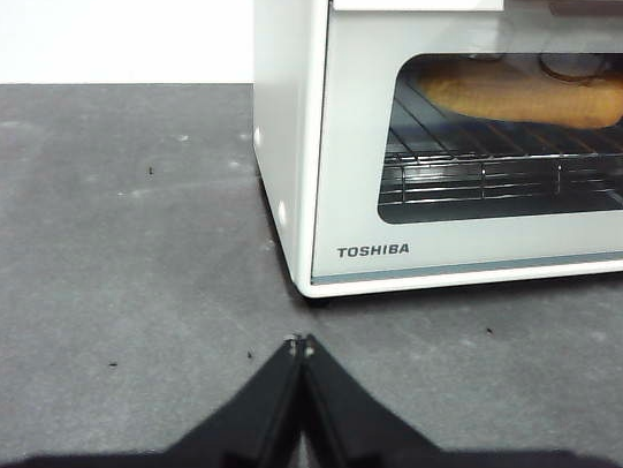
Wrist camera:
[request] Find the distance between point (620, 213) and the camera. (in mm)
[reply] around 301 mm
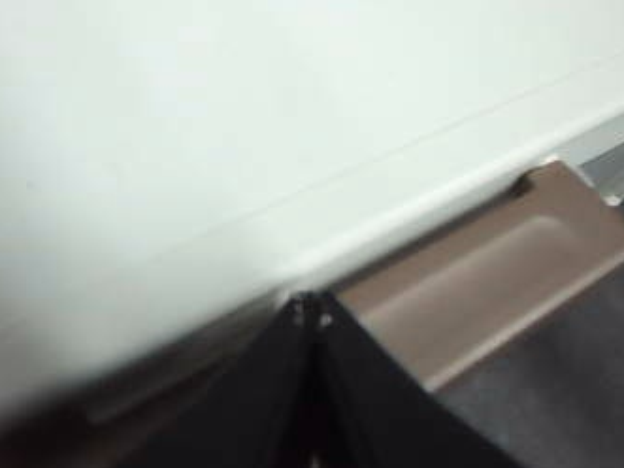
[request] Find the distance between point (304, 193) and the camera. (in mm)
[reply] around 151 mm
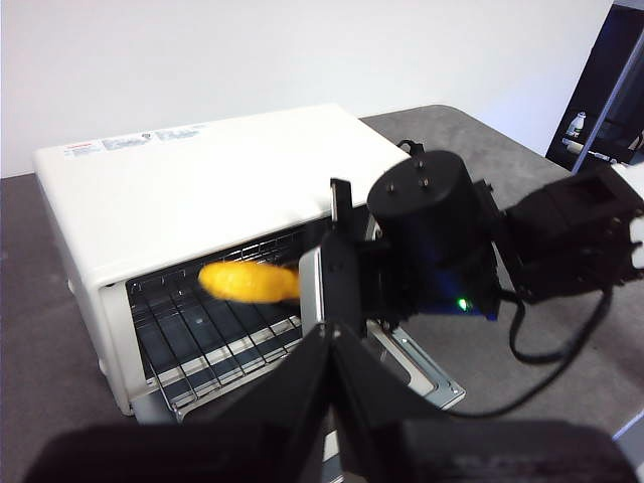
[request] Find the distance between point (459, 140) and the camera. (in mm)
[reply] around 1031 mm
